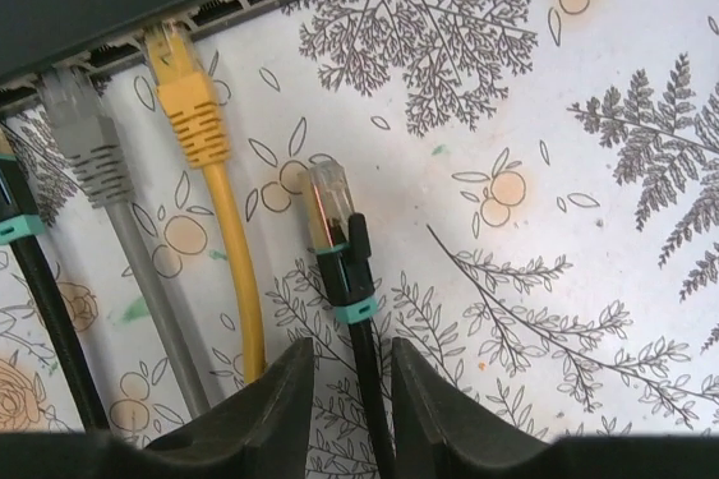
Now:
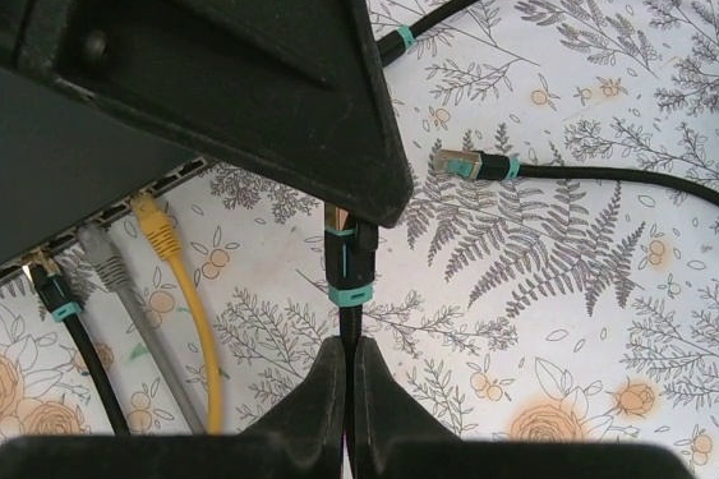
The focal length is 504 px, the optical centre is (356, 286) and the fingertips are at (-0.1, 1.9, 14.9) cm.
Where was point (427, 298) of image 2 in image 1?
[638, 319]
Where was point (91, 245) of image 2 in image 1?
[64, 116]
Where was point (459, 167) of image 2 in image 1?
out of view
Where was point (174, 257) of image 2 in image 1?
[214, 166]
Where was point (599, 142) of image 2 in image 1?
out of view
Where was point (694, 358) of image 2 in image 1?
out of view
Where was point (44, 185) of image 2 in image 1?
out of view
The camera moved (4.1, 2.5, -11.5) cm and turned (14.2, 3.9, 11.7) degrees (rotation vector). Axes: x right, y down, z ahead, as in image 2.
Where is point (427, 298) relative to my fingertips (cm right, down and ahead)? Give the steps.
Same point in image 1: (638, 319)
Lens distortion: small
Corrected for the turn = (638, 319) rotated by (-14.2, -3.9, -11.7) degrees = (617, 389)
Disparity in x = 617 − 427 = 190 px
Pixels from centre = 617 − 356 = 261 px
Depth = (focal length × move right − pixels from centre × move ahead) ÷ disparity = (504 × 4.1 − 261 × (-11.5)) ÷ 190 = (2066.4 − (-3001.5)) ÷ 190 = 5067.9 ÷ 190 = 26.7 cm
Right of the camera = (x − centre x) × depth ÷ focal length = (427 − 356) × 26.7 ÷ 504 = 3.8 cm
Down from the camera = (y − centre y) × depth ÷ focal length = (298 − 286) × 26.7 ÷ 504 = 0.6 cm
Offset = (right, down, depth) − fingertips = (3.8, 0.6, 26.7) − (-0.1, 1.9, 14.9) = (3.9, -1.3, 11.8) cm
Would the fingertips close on that exact spot? no
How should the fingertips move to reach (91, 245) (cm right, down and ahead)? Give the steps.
Same point in image 1: (64, 116)
Lens distortion: small
Corrected for the turn = (64, 116) rotated by (-14.2, -3.9, -11.7) degrees = (12, 307)
Disparity in x = 12 − 91 = -79 px
Pixels from centre = 12 − 356 = -344 px
Depth = (focal length × move right − pixels from centre × move ahead) ÷ disparity = (504 × 4.1 − (-344) × (-11.5)) ÷ (-79) = (2066.4 − 3956) ÷ (-79) = -1889.6 ÷ (-79) = 23.9 cm
Right of the camera = (x − centre x) × depth ÷ focal length = (91 − 356) × 23.9 ÷ 504 = -12.6 cm
Down from the camera = (y − centre y) × depth ÷ focal length = (245 − 286) × 23.9 ÷ 504 = -1.9 cm
Offset = (right, down, depth) − fingertips = (-12.6, -1.9, 23.9) − (-0.1, 1.9, 14.9) = (-12.5, -3.8, 9.0) cm
Would the fingertips close on that exact spot? no
